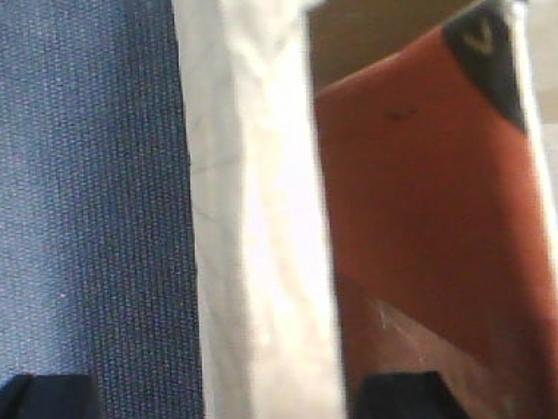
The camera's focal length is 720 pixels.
Query: Is the gap between the camera and the spot at (506, 265) smaller than 200 millimeters? (yes/no)
Result: yes
Query: The spot at (381, 303) or the spot at (157, 418): which one is farther away from the camera?
Result: the spot at (157, 418)
Query: Would you say the spot at (50, 243) or the spot at (501, 274) is farther from the camera?
Result: the spot at (50, 243)
Query: how far apart the spot at (305, 192) and the spot at (506, 265)
Result: 46 millimeters
Query: Roughly how much farther back than the spot at (305, 192) is the spot at (545, 3)?
Result: 25 millimeters
